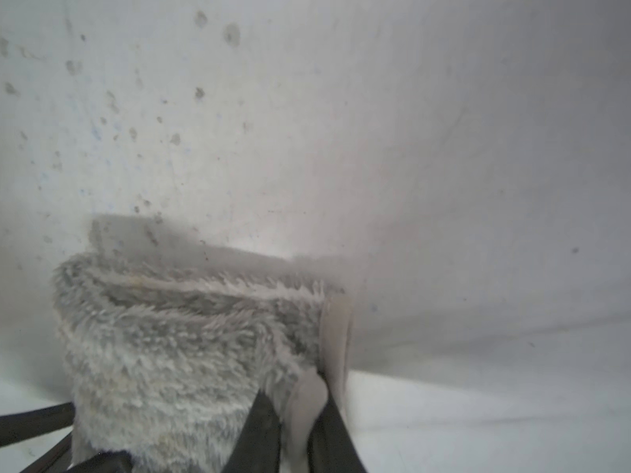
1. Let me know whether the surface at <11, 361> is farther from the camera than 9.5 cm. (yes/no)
yes
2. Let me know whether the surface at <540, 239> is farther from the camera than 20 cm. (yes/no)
no
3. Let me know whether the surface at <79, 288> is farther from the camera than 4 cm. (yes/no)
yes
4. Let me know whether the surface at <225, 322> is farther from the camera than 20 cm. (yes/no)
no
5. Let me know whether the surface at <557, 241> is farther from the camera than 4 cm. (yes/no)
yes
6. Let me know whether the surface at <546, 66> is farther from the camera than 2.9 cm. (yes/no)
yes
